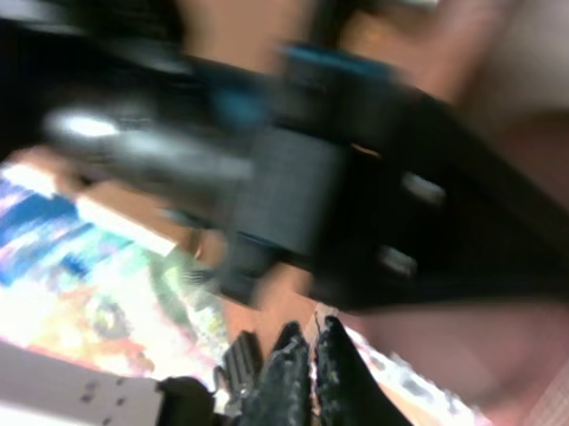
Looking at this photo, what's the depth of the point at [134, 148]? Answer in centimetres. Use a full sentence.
The camera sees the point at [134, 148] at a depth of 12.2 cm.
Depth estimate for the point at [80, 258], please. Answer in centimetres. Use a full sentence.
Relative to the camera, the point at [80, 258] sits at a depth of 90.3 cm.
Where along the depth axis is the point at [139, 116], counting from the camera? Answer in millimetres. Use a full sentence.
The point at [139, 116] sits 121 mm from the camera.
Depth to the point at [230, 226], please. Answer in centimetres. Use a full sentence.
The estimated depth of the point at [230, 226] from the camera is 9.2 cm.
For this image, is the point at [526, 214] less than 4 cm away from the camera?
no
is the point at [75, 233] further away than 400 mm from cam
yes
